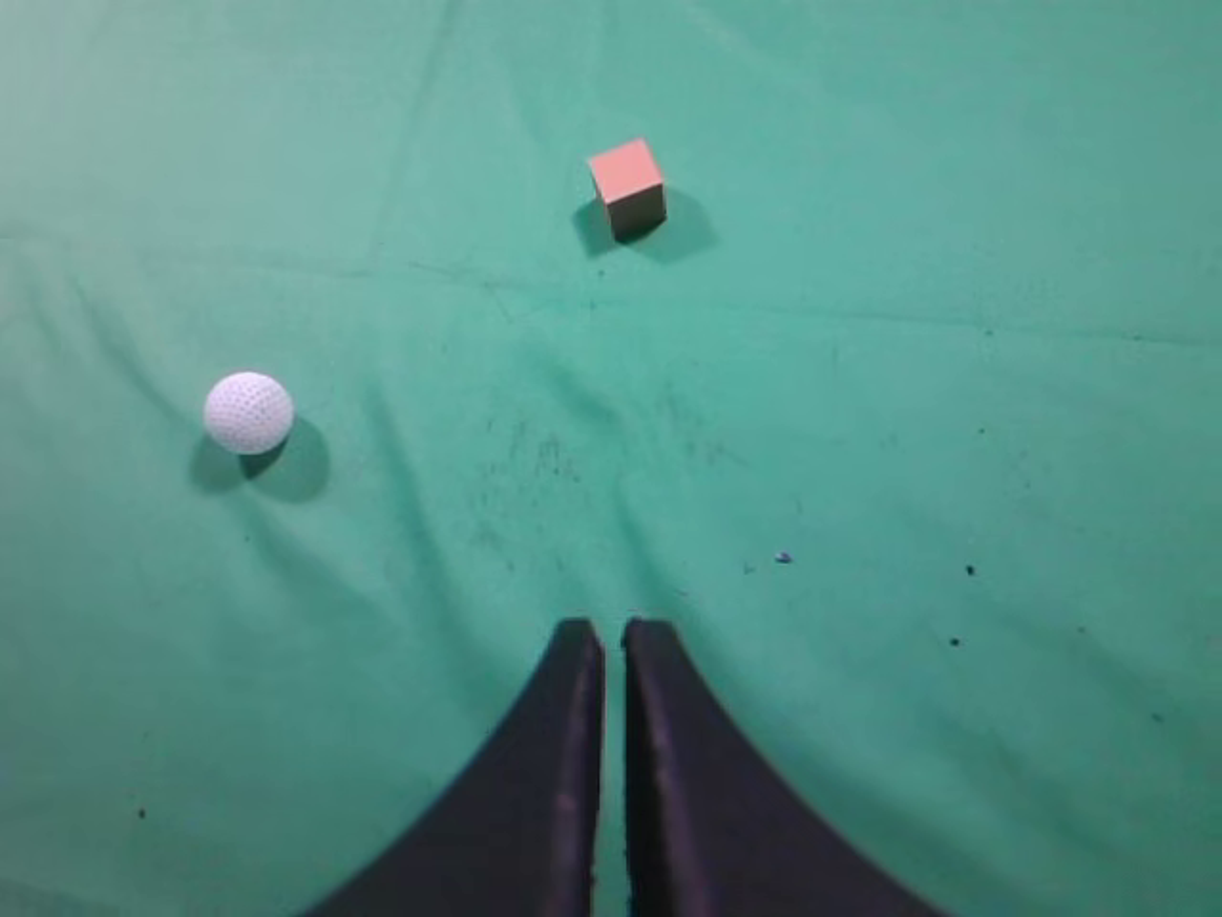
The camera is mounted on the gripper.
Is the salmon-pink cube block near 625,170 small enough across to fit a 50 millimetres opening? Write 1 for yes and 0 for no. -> 1
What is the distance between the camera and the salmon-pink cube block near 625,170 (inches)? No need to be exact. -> About 19 inches.
